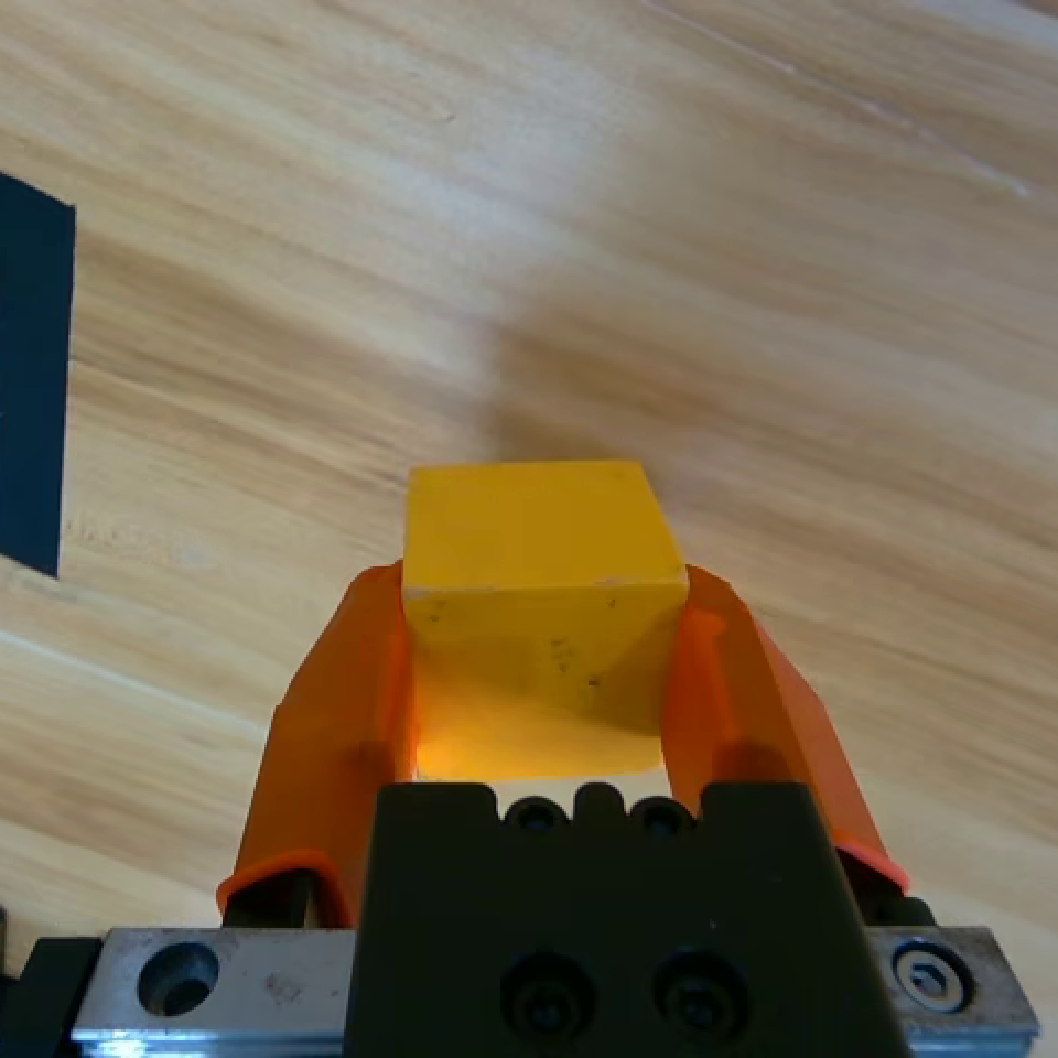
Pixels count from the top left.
What is the true 3D distance from the table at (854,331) to the tape rectangle at (16,375)? No need to be exact.
18cm
The yellow cube: how wide? No need to be exact.
4cm
Can you see whether the table or the yellow cube is farther from the camera?
the table
